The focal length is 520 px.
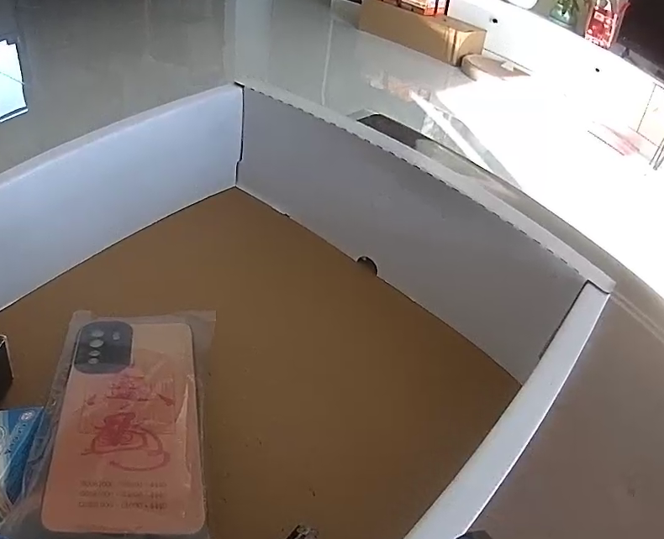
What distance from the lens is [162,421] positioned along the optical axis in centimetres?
22.0

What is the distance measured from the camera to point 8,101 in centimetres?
178.5

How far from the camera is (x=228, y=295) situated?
33.7 cm

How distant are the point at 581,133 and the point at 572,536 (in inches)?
94.96

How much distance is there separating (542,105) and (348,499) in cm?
261.4

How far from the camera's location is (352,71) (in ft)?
7.510

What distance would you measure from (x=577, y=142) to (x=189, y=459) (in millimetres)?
2389

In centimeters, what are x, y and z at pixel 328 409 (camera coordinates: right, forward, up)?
(-0.1, 28.3, -7.8)

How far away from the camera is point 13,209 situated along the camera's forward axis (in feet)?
0.889

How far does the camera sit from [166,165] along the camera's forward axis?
361 mm

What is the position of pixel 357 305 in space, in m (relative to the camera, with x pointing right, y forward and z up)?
(0.017, 0.348, -0.024)

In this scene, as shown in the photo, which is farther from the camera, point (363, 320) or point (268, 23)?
point (268, 23)

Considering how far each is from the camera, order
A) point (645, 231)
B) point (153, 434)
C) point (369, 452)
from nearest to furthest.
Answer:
point (153, 434) < point (369, 452) < point (645, 231)

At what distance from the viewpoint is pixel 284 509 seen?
0.772ft

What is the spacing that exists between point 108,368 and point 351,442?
0.452 feet

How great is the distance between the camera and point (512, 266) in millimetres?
301

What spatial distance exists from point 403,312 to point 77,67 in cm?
232.4

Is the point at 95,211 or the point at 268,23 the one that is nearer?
the point at 95,211

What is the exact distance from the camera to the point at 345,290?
0.357 meters

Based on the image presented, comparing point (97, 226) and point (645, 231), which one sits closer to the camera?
point (97, 226)

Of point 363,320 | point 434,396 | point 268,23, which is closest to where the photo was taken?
point 434,396

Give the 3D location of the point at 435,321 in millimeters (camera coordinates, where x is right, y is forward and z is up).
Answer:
(72, 351, -33)

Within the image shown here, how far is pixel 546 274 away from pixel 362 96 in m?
1.935
